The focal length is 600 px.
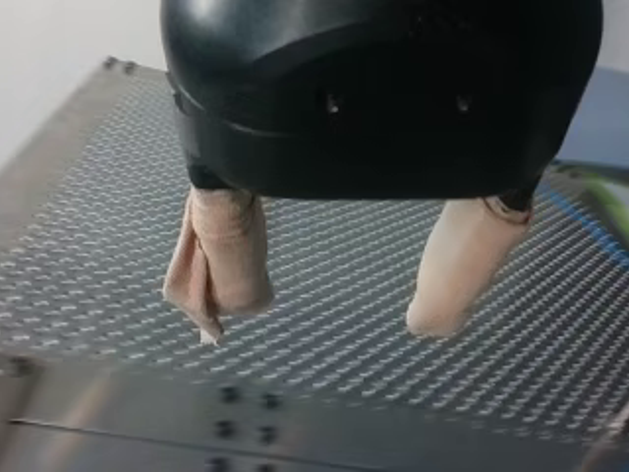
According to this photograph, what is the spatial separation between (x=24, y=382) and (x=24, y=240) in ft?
0.556

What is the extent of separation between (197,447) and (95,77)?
2.142 ft

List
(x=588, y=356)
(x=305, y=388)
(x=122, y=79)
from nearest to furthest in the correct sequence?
(x=305, y=388)
(x=588, y=356)
(x=122, y=79)

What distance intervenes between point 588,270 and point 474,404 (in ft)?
1.140

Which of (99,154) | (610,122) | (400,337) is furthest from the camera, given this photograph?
(610,122)

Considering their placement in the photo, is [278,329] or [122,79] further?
[122,79]

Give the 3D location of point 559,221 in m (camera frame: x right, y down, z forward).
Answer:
(0.351, -0.021, 0.860)

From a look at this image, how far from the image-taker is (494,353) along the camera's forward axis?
0.552 m

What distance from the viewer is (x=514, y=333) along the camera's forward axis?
23.11 inches

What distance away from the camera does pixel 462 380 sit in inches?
19.98

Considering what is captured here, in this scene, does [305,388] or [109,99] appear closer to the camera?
[305,388]

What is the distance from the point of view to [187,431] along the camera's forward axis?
1.283ft

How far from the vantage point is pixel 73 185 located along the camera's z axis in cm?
61.1

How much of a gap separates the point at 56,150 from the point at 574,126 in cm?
93.9

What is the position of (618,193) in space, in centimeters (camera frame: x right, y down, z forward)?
(52.1, -7.2, 103.2)

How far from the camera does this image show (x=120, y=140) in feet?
2.375

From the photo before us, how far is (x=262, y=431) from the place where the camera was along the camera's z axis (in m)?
0.405

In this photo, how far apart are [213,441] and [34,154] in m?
0.411

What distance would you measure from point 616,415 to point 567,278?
0.742ft

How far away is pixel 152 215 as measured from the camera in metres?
0.604

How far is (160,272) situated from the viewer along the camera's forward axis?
1.734ft

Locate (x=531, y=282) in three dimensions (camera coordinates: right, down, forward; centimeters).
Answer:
(24.9, 5.3, 68.4)

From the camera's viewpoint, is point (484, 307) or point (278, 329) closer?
point (278, 329)
